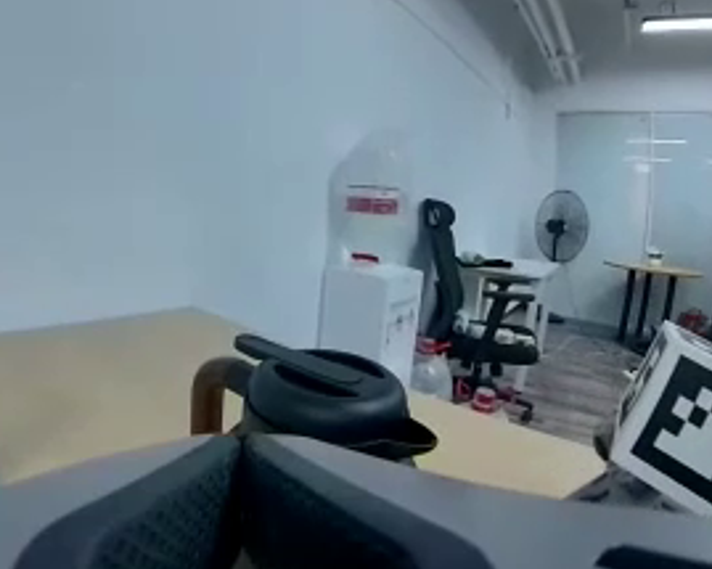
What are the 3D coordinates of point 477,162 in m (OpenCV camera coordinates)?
(0.999, -0.950, 3.200)

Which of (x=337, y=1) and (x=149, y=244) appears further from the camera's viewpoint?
(x=337, y=1)

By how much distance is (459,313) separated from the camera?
8.378 ft

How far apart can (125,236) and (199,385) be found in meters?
0.82

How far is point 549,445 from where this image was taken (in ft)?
2.02

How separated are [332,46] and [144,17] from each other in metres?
0.88

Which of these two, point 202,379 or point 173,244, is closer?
point 202,379

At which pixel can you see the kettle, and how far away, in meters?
[321,398], 0.218 meters

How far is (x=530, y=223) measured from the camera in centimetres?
501.5

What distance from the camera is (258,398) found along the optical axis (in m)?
0.23

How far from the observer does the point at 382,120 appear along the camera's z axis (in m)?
1.94

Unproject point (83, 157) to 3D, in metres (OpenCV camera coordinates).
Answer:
(-0.655, -0.309, 0.798)

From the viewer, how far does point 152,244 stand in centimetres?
100.5

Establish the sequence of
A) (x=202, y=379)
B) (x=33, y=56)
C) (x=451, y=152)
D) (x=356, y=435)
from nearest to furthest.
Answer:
(x=356, y=435) < (x=202, y=379) < (x=33, y=56) < (x=451, y=152)

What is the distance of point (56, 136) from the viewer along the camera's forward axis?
730 millimetres

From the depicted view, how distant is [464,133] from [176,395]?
2.87 m

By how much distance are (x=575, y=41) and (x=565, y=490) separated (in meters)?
5.91

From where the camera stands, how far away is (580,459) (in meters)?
0.58
